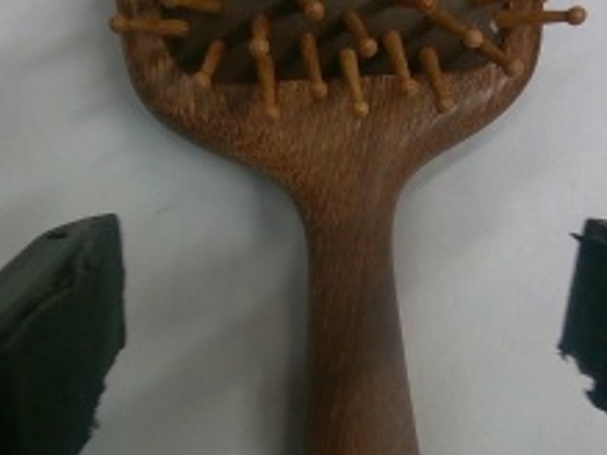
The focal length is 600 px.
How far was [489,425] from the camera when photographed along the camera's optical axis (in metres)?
0.141

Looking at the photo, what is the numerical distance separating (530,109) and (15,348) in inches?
4.56

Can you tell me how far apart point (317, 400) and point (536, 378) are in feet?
0.183

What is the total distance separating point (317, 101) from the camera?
0.112 metres

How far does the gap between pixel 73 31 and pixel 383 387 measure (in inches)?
3.77

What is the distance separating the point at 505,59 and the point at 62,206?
0.299 feet

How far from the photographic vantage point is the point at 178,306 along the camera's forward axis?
13.0 cm

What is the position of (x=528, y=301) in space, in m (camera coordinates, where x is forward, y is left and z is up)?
(0.139, -0.052, -0.017)

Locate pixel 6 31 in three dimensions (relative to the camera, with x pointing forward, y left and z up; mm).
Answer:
(122, 61, 40)

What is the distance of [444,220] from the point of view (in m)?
0.135

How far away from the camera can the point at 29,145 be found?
124 mm

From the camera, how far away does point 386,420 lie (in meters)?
0.119

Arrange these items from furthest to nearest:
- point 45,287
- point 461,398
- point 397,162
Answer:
point 461,398
point 397,162
point 45,287

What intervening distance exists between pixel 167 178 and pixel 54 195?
0.024 meters

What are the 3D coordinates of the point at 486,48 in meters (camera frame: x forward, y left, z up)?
(0.095, -0.029, 0.028)

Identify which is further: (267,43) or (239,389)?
(239,389)

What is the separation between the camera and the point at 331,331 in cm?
11.8

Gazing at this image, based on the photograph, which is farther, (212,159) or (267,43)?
(212,159)

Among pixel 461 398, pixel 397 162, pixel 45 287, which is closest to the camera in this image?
pixel 45 287

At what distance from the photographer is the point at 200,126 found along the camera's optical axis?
0.112m

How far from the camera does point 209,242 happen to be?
0.130 metres

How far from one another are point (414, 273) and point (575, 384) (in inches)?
1.89
